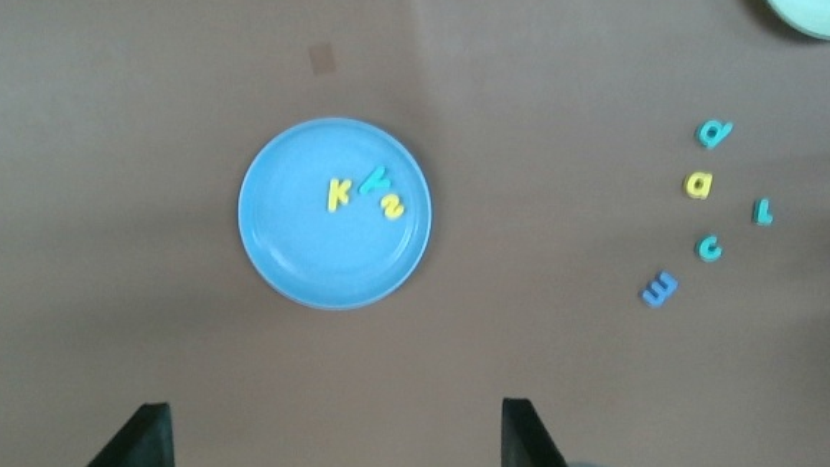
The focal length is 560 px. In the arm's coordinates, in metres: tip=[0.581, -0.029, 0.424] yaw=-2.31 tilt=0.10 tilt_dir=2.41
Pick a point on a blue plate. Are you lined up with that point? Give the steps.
Blue plate: pixel (335, 213)
Spot straight below the gripper: (365, 183)
Gap right in the image ≈ -0.032 m
Gap up in the image ≈ -0.032 m
Image right, in the arm's axes = (cos(yaw), sin(yaw)) = (cos(-2.31), sin(-2.31)) = (-0.674, -0.739)
Image up, in the arm's axes = (-sin(yaw), cos(yaw)) = (0.739, -0.674)
Move = gap right · image right + gap up · image up = -0.032 · (-0.674, -0.739) + (-0.032) · (0.739, -0.674) = (-0.002, 0.045) m
Target = tip + move = (0.581, -0.029) + (-0.002, 0.045) = (0.579, 0.016) m
Length of the move = √((-0.002)² + 0.045²) = 0.045 m
Lined up (within 0.02 m)? 0.045 ≥ 0.02, so no
